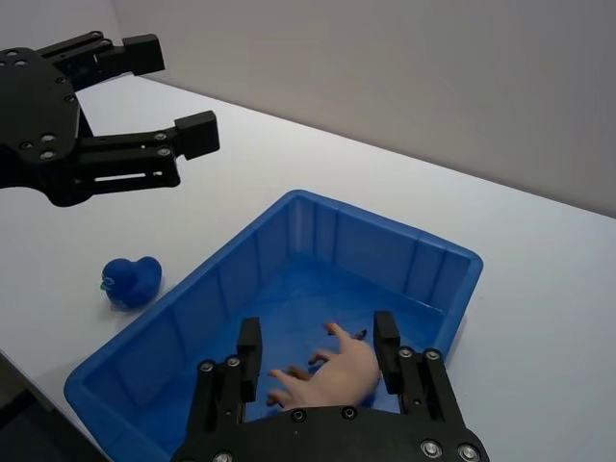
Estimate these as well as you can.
The camera depth at the box located at x=383, y=248 is 33.0 cm.
The pig located at x=342, y=373 has a depth from the camera of 26.0 cm.
Looking at point x=121, y=407 and point x=195, y=209, what sits nearer the lens is point x=121, y=407.
